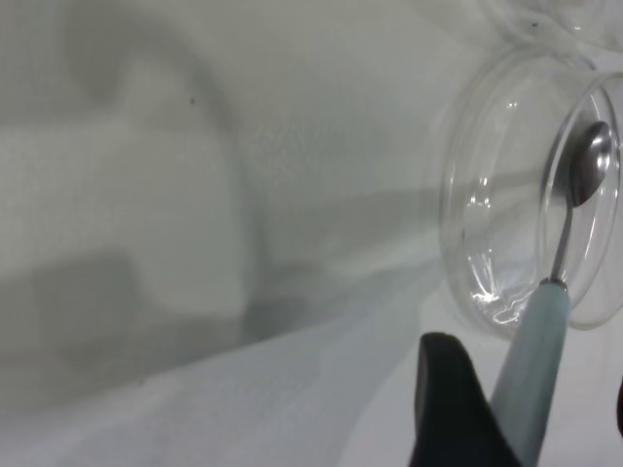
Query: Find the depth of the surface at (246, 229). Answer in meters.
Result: I'd estimate 0.125m.
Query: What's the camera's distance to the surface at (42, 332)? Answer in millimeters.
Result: It's roughly 102mm from the lens.
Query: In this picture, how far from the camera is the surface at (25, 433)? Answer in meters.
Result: The surface at (25, 433) sits about 0.104m away.
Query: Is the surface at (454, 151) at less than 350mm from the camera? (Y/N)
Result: Y
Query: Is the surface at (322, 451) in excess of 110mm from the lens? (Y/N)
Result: Y
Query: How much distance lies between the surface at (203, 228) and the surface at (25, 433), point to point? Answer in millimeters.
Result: That's roughly 48mm.
